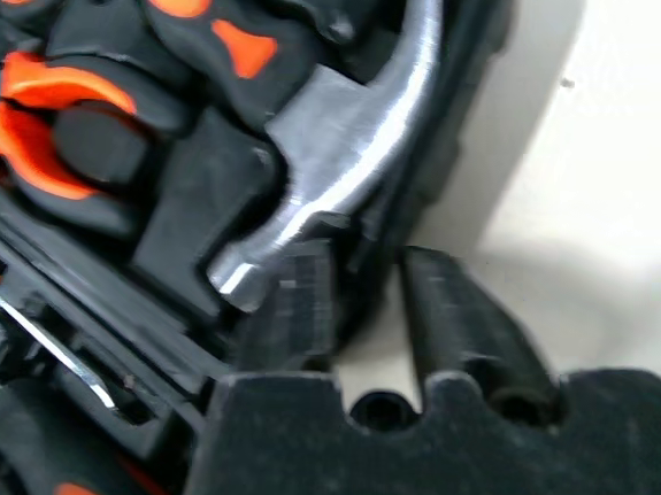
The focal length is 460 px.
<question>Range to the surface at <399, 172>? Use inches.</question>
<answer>4.0 in</answer>
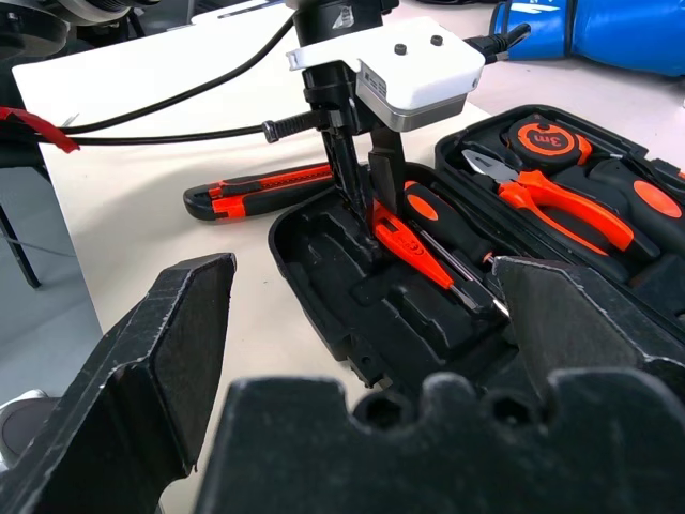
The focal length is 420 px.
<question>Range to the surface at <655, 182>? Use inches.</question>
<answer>11.7 in</answer>
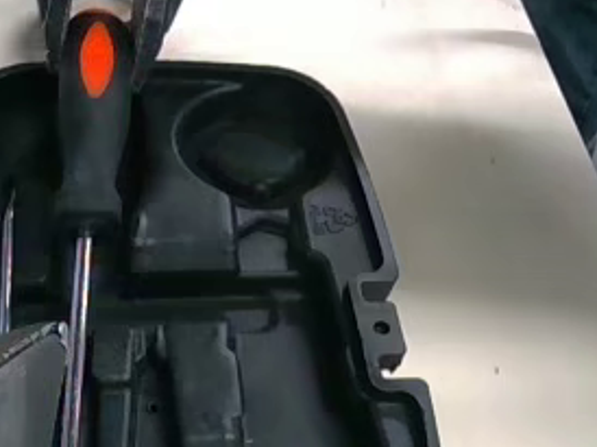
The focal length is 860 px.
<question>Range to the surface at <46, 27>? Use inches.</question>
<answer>11.6 in</answer>
